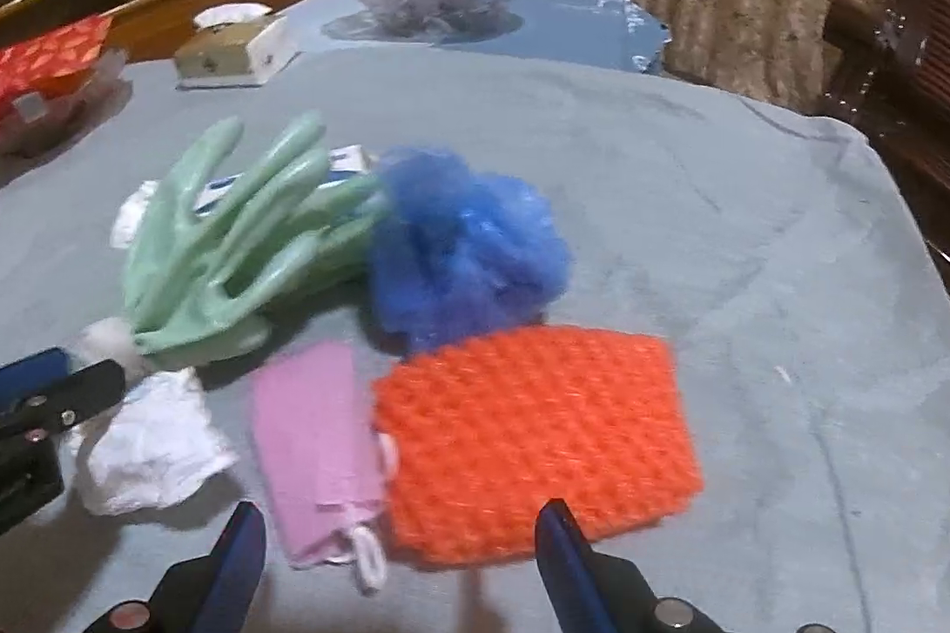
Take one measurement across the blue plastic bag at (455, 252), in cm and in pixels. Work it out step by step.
Actual size ≈ 8.1 cm
Endpoints: (367, 252), (569, 252)
Size in pixels = 569 − 367 = 202 px
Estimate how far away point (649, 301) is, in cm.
24.4
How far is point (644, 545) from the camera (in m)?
0.170
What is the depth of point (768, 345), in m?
0.219
